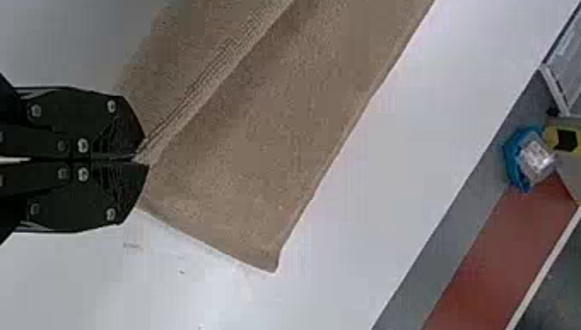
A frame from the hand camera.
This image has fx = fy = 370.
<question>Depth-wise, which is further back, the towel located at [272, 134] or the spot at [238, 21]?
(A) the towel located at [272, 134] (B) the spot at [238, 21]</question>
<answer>(A) the towel located at [272, 134]</answer>
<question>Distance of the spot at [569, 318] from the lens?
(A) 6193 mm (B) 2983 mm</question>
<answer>(B) 2983 mm</answer>
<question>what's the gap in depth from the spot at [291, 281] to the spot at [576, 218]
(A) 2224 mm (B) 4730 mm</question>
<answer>(A) 2224 mm</answer>
